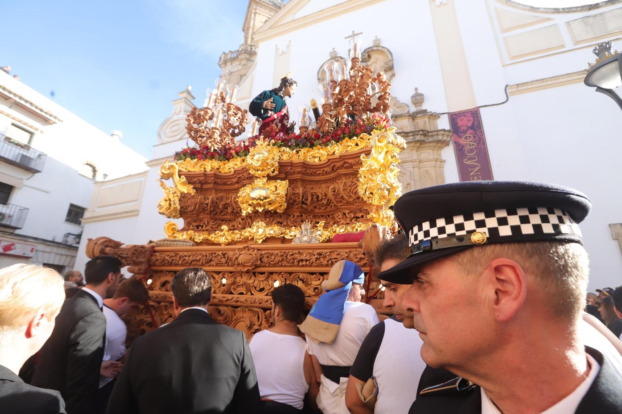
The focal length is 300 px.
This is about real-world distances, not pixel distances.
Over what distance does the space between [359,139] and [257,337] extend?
211 centimetres

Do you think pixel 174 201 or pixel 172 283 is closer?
pixel 172 283

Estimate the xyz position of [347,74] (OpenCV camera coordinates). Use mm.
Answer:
(446, -1606, 3605)

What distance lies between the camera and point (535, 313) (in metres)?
0.67

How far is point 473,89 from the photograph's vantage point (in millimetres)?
8055

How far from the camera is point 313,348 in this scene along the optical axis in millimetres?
2070

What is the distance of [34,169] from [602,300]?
64.3 ft

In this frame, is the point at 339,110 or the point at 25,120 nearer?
the point at 339,110

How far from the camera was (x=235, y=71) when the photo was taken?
1512 cm

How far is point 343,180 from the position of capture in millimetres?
3223

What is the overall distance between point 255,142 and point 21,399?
116 inches

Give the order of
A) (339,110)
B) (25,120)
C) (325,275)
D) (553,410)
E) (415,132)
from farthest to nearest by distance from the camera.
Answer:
(25,120), (415,132), (339,110), (325,275), (553,410)

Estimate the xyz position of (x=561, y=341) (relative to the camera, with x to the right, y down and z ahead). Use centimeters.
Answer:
(57, 31, 68)

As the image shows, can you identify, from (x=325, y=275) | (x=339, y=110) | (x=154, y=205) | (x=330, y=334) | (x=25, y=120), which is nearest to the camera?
(x=330, y=334)

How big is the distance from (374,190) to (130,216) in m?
12.0

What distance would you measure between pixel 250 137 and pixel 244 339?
2.84 m

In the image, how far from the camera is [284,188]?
3295 millimetres

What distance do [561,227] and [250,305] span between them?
241 cm

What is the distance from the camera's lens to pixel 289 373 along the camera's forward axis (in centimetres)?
206

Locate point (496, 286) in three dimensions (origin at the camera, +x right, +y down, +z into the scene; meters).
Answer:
(0.44, 0.19, 0.71)

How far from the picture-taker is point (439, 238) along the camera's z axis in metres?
0.84

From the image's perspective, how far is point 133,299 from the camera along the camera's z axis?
2973 mm

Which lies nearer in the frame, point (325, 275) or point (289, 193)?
point (325, 275)
